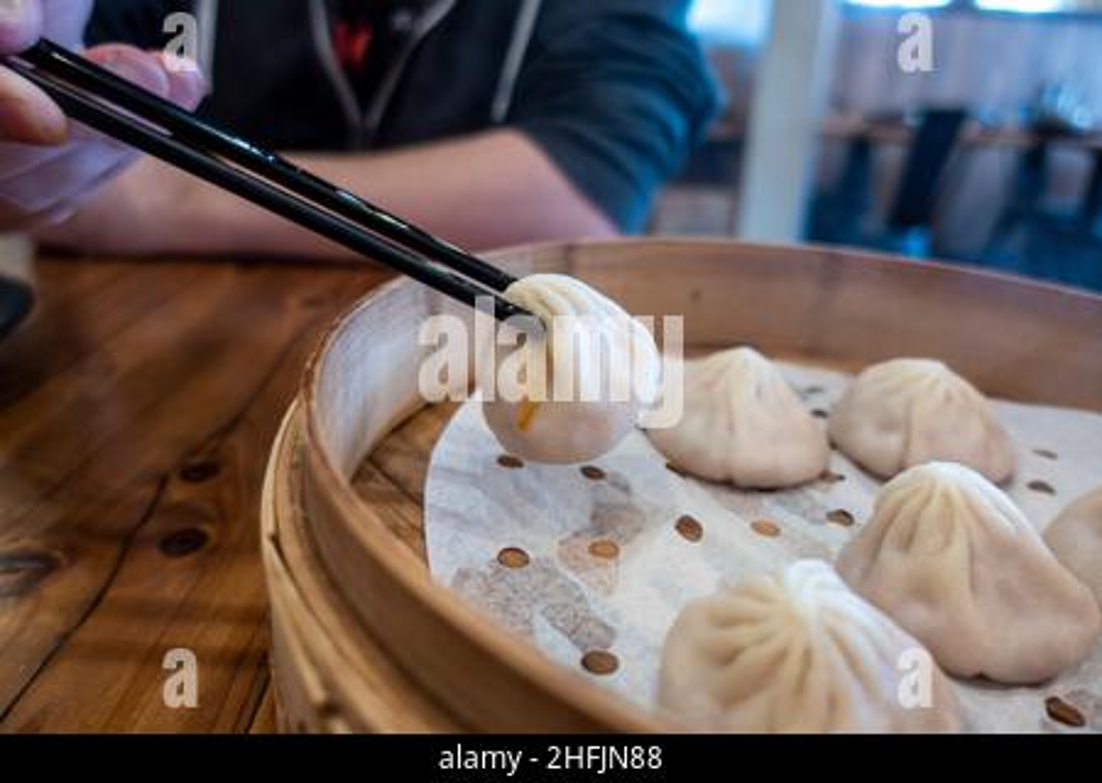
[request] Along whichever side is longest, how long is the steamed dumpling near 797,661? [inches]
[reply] ~2.3 in
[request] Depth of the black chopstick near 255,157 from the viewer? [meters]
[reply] ~0.287 m
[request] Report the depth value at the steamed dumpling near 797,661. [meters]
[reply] ~0.254 m
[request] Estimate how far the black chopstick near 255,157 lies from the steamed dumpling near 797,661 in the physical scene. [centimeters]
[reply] ~16.5 cm
